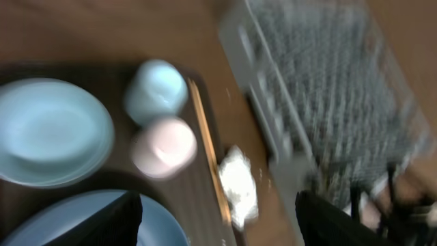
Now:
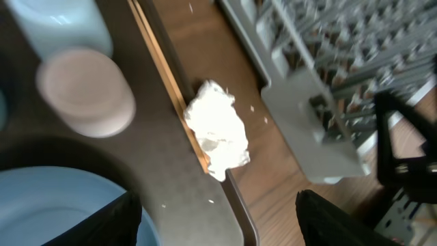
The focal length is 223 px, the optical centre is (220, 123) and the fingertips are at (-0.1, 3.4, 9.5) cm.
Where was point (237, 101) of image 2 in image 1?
[252, 166]
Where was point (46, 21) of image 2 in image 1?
[157, 100]
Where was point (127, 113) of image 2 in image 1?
[183, 165]
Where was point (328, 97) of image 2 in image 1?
[319, 177]
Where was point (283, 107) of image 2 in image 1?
[285, 178]
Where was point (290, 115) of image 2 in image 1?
[290, 185]
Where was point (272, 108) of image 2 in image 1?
[276, 177]
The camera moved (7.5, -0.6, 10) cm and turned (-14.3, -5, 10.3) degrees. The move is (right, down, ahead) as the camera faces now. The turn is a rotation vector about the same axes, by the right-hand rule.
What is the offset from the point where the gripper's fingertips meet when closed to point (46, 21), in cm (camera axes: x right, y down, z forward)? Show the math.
Match in image 1: (157, 100)
Lens distortion: small
With the camera's turn undone = (157, 100) rotated by (14.3, 5, -10.3) degrees = (167, 53)
Shift in x = 167 − 46 = 121 px
Pixels from centre = 167 − 220 = -53 px
Depth = (focal length × move right − pixels from centre × move ahead) / shift = (223 × 7.5 − (-53) × 10) / 121 = (1672.5 − (-530)) / 121 = 2202.5 / 121 = 18.2 cm
Right of the camera ≈ -14.5 cm
Down from the camera ≈ -8.5 cm
Offset = (right, down, depth) − fingertips = (-14.5, -8.5, 18.2) − (-0.1, 3.4, 9.5) = (-14.4, -11.9, 8.7) cm
Is that point where the fingertips would close? no
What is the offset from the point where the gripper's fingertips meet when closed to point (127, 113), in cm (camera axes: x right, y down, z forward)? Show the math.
Match in image 1: (183, 165)
Lens distortion: small
With the camera's turn undone = (183, 165) rotated by (14.3, 5, -10.3) degrees = (206, 113)
Shift in x = 206 − 127 = 79 px
Pixels from centre = 206 − 220 = -14 px
Depth = (focal length × move right − pixels from centre × move ahead) / shift = (223 × 7.5 − (-14) × 10) / 79 = (1672.5 − (-140)) / 79 = 1812.5 / 79 = 22.9 cm
Right of the camera = (x − centre x) × depth / focal length = (127 − 220) × 22.9 / 223 = -9.6 cm
Down from the camera = (y − centre y) × depth / focal length = (113 − 123) × 22.9 / 223 = -1.0 cm
Offset = (right, down, depth) − fingertips = (-9.6, -1.0, 22.9) − (-0.1, 3.4, 9.5) = (-9.5, -4.4, 13.4) cm
Is that point where the fingertips would close? no
